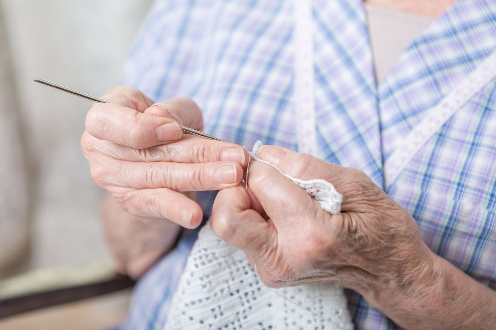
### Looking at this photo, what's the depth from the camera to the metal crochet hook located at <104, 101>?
Somewhere near 30.5 cm.

